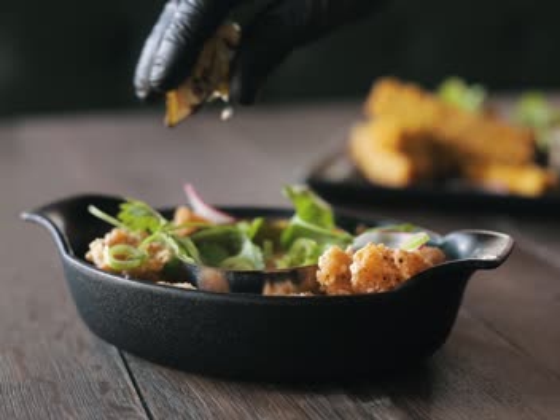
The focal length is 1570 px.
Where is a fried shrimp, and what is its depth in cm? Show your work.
Position in the image: (373, 268)
Opposite edges: (317, 276), (444, 258)
Apparent size = sqrt((444 - 317)^2 + (276 - 258)^2) = 128 px
True size ≈ 5.5 cm
Distance = focal length * true size / apparent size = 1570 * 5.5 / 128 = 67.5 cm
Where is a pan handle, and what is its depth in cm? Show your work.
Position in the image: (478, 248)
Opposite edges: (439, 245), (513, 248)
Apparent size = sqrt((513 - 439)^2 + (248 - 245)^2) = 74 px
True size ≈ 3.3 cm
Distance = focal length * true size / apparent size = 1570 * 3.3 / 74 = 70.0 cm
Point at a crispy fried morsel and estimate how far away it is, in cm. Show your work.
Position in the image: (451, 123)
Opposite edges: (369, 94), (532, 155)
Apparent size = sqrt((532 - 369)^2 + (155 - 94)^2) = 174 px
True size ≈ 12.5 cm
Distance = focal length * true size / apparent size = 1570 * 12.5 / 174 = 112.8 cm
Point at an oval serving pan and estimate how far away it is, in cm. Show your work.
Position in the image: (256, 315)
Opposite edges: (70, 291), (452, 320)
Apparent size = sqrt((452 - 70)^2 + (320 - 291)^2) = 383 px
True size ≈ 16.3 cm
Distance = focal length * true size / apparent size = 1570 * 16.3 / 383 = 66.8 cm
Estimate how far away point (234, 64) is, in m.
0.78
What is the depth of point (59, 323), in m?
0.77
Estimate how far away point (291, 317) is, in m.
0.65
